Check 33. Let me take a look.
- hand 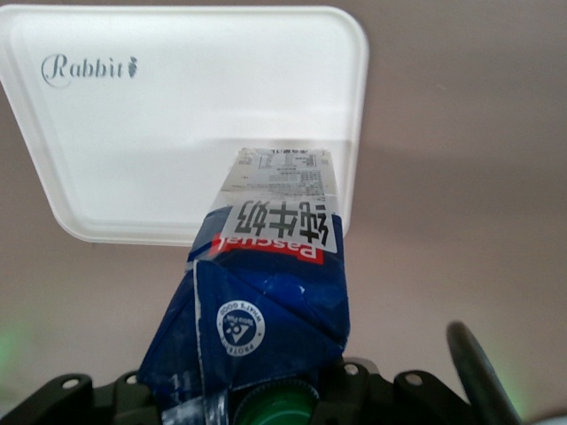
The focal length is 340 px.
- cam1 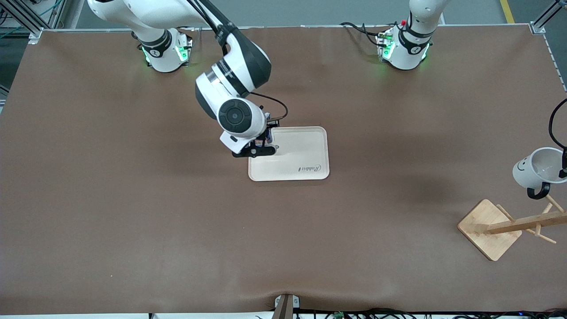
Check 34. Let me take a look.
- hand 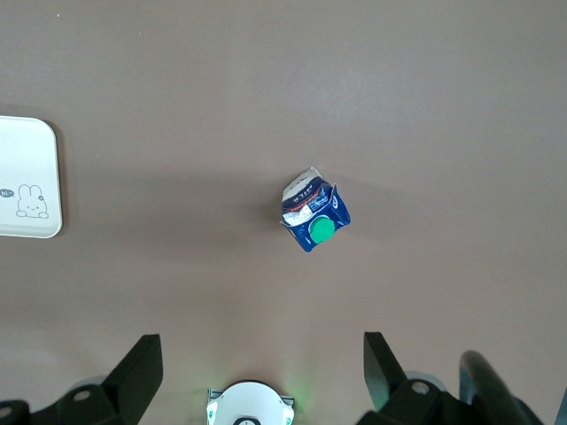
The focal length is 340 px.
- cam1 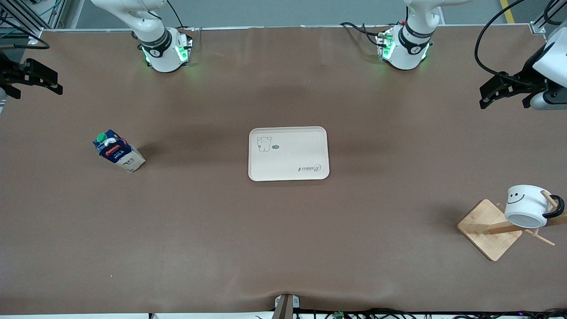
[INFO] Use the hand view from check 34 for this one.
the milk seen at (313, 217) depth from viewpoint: 43.6 centimetres
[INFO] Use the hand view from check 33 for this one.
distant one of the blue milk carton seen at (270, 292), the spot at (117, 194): The spot at (117, 194)
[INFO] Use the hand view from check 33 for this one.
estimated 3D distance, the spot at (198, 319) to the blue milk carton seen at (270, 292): 2.3 centimetres
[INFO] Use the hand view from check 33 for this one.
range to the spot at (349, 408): 8.9 centimetres
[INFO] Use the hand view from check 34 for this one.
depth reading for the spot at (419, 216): 64.1 centimetres
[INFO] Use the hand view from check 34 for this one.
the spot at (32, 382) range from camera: 73.1 centimetres
